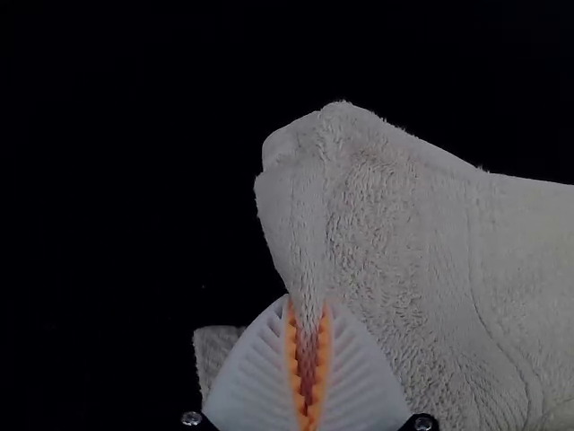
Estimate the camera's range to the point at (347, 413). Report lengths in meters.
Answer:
0.09 m.
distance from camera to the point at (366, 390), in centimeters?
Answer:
10 cm.
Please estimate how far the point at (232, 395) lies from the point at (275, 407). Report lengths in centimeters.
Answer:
1 cm.
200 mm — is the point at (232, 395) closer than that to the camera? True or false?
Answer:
True.
